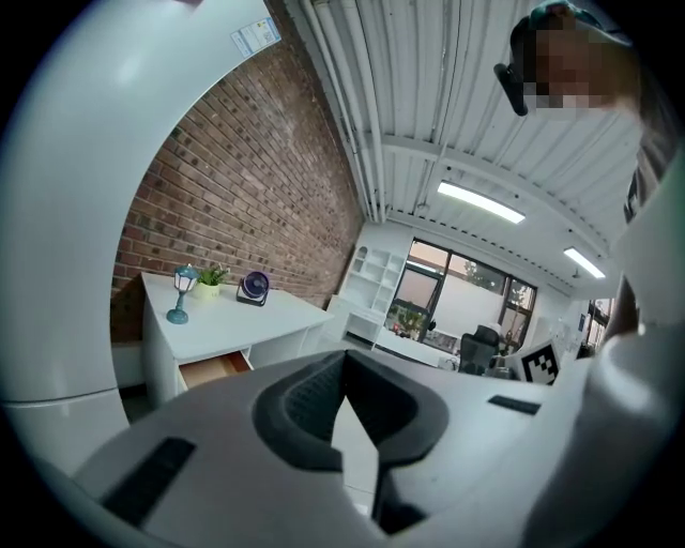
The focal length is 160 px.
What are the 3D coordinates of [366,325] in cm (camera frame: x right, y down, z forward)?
(46.8, 105.1, 315.8)

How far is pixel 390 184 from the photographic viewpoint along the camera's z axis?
8.269 ft

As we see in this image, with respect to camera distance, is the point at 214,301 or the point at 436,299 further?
the point at 436,299

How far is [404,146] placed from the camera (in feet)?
4.921

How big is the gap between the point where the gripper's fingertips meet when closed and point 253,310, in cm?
82.5

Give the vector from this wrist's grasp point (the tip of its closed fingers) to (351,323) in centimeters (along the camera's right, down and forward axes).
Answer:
(16.0, 97.1, 311.9)

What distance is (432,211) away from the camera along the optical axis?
2743mm

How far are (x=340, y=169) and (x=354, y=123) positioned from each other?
59.7 centimetres

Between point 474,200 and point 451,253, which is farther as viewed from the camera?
point 451,253

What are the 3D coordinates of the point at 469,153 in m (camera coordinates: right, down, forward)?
(1.448, -1.389, 1.318)

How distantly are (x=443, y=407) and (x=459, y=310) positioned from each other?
3.988 metres

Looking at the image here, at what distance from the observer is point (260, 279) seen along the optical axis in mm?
855

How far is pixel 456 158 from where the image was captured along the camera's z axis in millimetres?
1341

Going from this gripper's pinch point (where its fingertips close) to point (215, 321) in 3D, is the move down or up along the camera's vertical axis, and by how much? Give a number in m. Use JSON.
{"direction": "down", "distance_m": 0.126}

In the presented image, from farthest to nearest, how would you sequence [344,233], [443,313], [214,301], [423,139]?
[443,313] → [344,233] → [423,139] → [214,301]

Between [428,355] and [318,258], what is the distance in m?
2.920

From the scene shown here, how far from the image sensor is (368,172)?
1903mm

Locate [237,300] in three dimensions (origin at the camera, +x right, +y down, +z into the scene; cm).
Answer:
(-58.1, 14.4, 78.7)

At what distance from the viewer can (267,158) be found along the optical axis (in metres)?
0.883

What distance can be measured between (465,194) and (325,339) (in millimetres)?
2924

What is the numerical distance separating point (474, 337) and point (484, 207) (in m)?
1.552

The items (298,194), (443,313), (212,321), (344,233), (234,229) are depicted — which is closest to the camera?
(212,321)

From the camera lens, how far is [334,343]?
2643mm

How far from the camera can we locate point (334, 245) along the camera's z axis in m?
2.424

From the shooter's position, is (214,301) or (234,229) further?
(234,229)

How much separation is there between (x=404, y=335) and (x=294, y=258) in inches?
112.23

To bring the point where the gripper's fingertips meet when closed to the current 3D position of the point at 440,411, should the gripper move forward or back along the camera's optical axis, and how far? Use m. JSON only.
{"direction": "back", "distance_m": 0.069}
